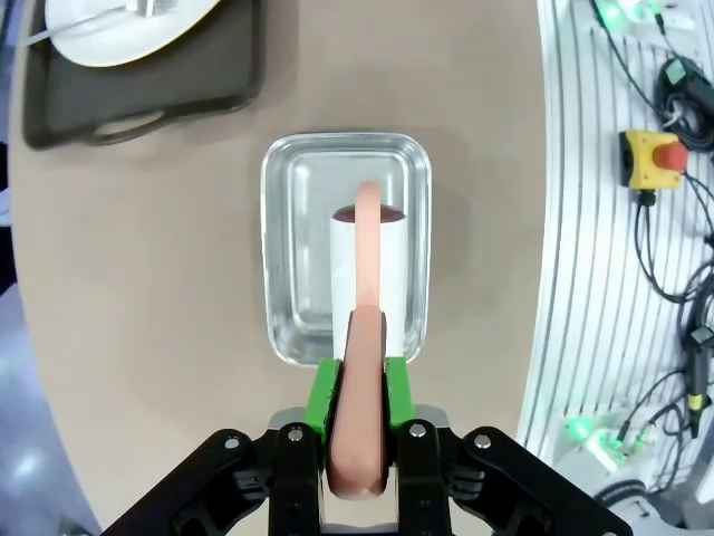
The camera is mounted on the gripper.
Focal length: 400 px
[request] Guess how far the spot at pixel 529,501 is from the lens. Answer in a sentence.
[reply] The spot at pixel 529,501 appears at a camera distance of 81 mm.
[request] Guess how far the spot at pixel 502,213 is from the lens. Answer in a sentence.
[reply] The spot at pixel 502,213 appears at a camera distance of 347 mm.
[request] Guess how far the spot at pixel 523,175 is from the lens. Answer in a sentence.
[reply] The spot at pixel 523,175 appears at a camera distance of 339 mm.
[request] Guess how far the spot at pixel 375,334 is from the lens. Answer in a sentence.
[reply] The spot at pixel 375,334 appears at a camera distance of 165 mm.
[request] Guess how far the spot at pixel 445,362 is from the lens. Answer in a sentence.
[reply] The spot at pixel 445,362 appears at a camera distance of 380 mm.
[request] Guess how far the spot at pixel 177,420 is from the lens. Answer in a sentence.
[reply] The spot at pixel 177,420 appears at a camera distance of 407 mm.
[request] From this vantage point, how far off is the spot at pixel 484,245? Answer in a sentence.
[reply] The distance between the lens and the spot at pixel 484,245 is 354 mm.
